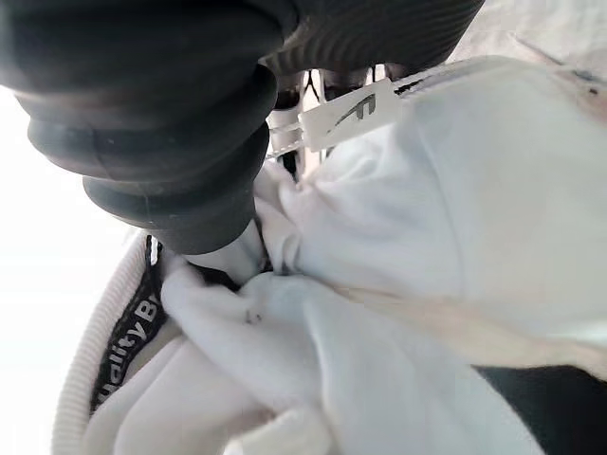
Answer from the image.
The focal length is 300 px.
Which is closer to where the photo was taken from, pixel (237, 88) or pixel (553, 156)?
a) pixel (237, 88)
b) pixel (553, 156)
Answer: a)
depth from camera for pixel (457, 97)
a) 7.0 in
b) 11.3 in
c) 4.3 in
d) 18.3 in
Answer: c)
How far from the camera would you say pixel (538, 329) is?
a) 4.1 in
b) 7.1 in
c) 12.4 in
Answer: a)
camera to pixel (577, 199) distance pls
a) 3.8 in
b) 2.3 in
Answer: a)
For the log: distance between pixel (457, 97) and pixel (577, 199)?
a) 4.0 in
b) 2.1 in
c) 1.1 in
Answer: b)
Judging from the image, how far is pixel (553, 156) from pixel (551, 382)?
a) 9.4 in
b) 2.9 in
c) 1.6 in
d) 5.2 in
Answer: b)
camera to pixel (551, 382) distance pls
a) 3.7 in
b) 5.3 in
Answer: a)
